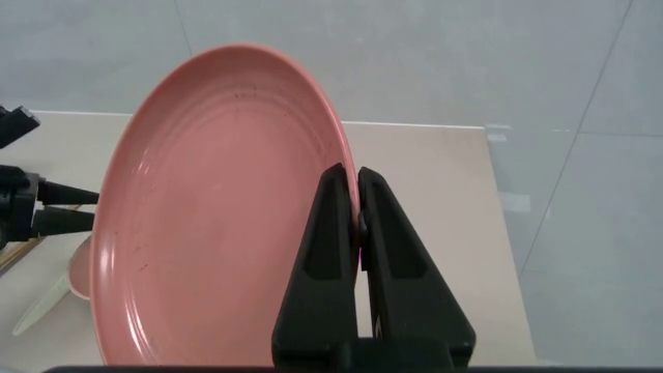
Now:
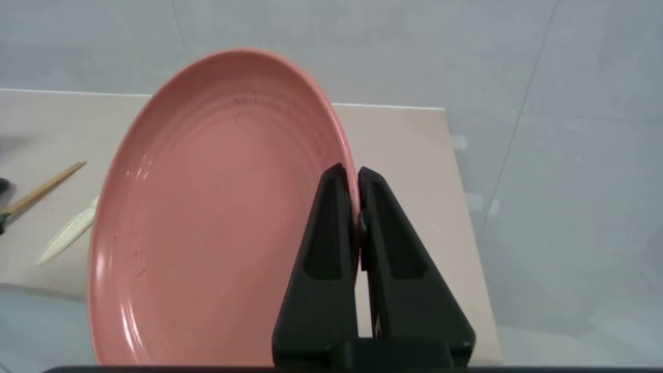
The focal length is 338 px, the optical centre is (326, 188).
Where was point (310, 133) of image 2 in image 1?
moved
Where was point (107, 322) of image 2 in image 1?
moved
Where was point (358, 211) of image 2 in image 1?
on the gripper
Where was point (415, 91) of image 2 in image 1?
[448, 106]
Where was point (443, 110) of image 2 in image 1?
[482, 127]
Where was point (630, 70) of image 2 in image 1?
out of view
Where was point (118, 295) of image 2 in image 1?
moved
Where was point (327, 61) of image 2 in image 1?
[344, 76]
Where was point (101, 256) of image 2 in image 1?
moved
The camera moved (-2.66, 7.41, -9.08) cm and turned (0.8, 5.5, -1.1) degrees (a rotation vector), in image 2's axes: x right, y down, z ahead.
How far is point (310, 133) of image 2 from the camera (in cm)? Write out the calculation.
Match in image 1: it moved, so can't triangulate
Estimated depth: about 13.9 cm
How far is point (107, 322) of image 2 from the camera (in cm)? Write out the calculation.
Match in image 1: it moved, so can't triangulate
Estimated depth: about 17.3 cm
